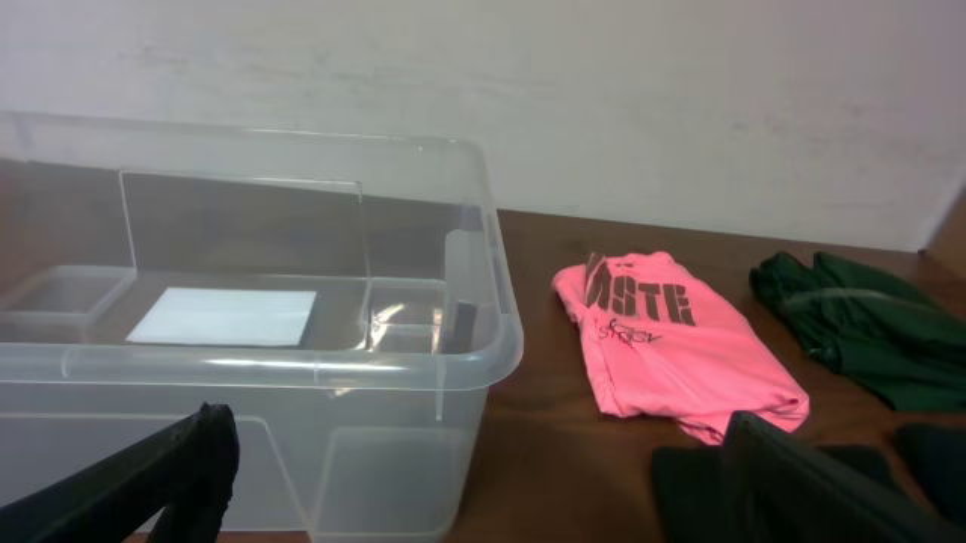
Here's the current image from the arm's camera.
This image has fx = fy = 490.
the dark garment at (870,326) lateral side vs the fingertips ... Right
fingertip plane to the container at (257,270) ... 31.7 centimetres
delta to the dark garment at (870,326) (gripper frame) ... Right: 31.5 centimetres; down: 13.4 centimetres; forward: 26.8 centimetres
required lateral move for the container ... Left
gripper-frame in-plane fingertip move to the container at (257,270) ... Left: 19.7 centimetres; down: 10.8 centimetres
